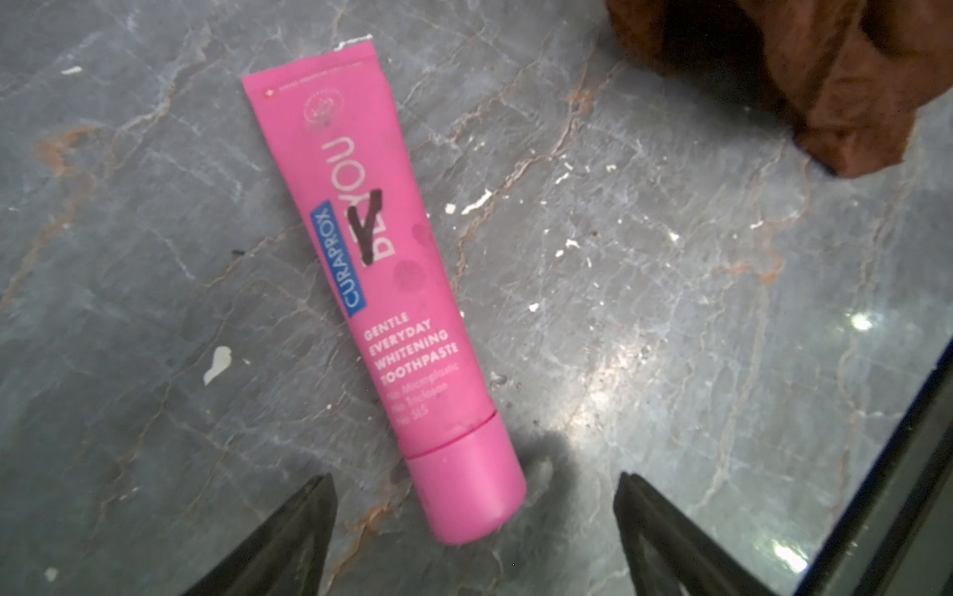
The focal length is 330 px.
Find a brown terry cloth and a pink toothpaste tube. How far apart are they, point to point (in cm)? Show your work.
Brown terry cloth: at (858, 58), depth ≈ 10.6 cm
Pink toothpaste tube: at (322, 102), depth ≈ 10.1 cm
Difference across the image ≈ 16.9 cm
Depth difference = 10.6 - 10.1 = 0.5 cm
Total distance = √(difference across the image² + depth difference²) = √(16.9² + 0.5²) = 16.9 cm
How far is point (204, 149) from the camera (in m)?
0.113
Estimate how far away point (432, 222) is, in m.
0.120
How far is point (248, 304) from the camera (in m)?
0.108
